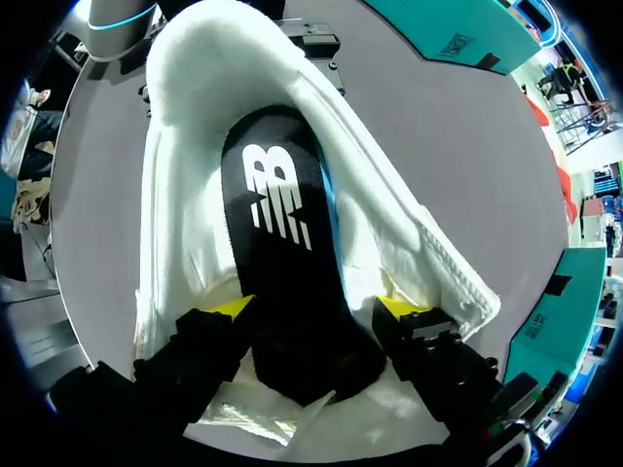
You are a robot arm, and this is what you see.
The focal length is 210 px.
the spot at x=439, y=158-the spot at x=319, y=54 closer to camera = The spot at x=319, y=54
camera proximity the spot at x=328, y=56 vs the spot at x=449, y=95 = The spot at x=328, y=56
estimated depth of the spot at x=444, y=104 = 16.4 centimetres
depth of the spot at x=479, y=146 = 16.5 centimetres
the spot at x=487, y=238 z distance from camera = 15.8 centimetres
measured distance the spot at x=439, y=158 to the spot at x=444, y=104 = 7.6 centimetres
